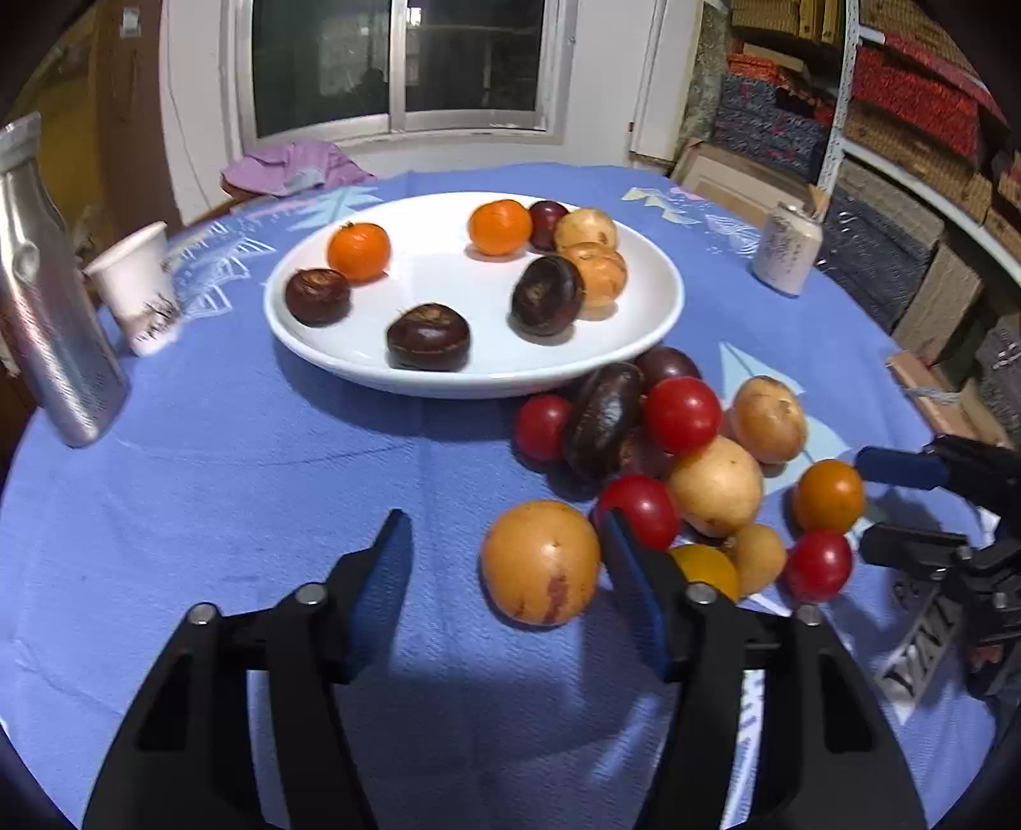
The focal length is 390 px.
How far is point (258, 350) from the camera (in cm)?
20.3
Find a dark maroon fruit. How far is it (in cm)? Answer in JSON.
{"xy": [431, 338], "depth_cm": 16.9}
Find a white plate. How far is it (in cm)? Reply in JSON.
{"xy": [434, 266], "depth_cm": 26.5}
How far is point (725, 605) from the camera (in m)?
0.066
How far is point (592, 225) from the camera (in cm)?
24.1
